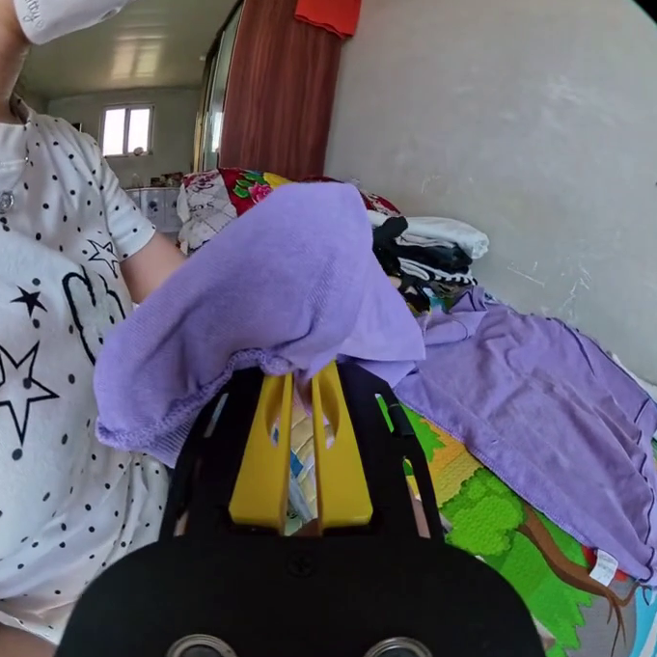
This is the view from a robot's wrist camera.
From this vantage point, how far off is pixel (453, 533)?
195 mm
How far does the camera sit from pixel (237, 573)?
37 mm
Pick the farther one: pixel (163, 191) or pixel (378, 466).
Pixel (163, 191)
Pixel (435, 129) vs pixel (272, 482), which is nearer the lens?
Pixel (272, 482)
pixel (171, 161) further than 8400 mm from cam
Return a boolean.
False
Between pixel (272, 482) and pixel (171, 161), how far is it?
5420 mm
